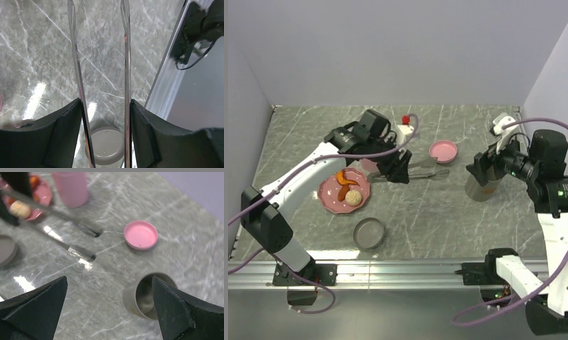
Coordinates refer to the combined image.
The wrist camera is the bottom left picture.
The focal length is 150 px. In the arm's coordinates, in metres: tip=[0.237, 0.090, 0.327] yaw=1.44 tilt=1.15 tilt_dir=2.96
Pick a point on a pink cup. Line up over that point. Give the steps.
Pink cup: pixel (70, 187)
Going straight down, the gripper lands at: (102, 295)
Error right in the picture: about -0.104 m
Error up in the picture: about 0.309 m
Picture right, in the arm's axes = (cos(yaw), sin(yaw)) = (cos(1.44), sin(1.44)) = (0.130, 0.991)
Picture up, in the arm's axes = (-sin(yaw), cos(yaw)) = (-0.991, 0.130)
Move = error right * picture right + error up * picture up = -0.104 * (0.130, 0.991) + 0.309 * (-0.991, 0.130) = (-0.320, -0.063) m
New position = tip + move = (0.237, 0.090) + (-0.320, -0.063) = (-0.083, 0.027) m
Distance to move = sqrt((-0.320)^2 + (-0.063)^2) = 0.326 m
Already lined up (within 0.02 m)? 0.326 >= 0.02, so no
